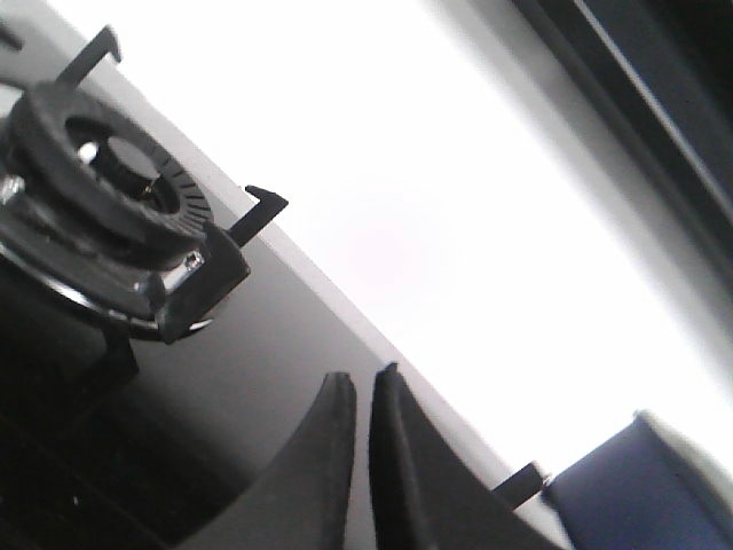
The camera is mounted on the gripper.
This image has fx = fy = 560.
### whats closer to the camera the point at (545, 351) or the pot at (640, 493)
the pot at (640, 493)

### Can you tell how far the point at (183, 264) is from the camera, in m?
0.300 meters

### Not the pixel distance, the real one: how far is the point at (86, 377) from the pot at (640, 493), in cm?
31.9 centimeters

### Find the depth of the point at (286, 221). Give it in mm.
576 millimeters

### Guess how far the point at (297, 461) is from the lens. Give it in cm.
7.9 centimeters

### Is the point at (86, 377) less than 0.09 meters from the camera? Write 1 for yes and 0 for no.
0

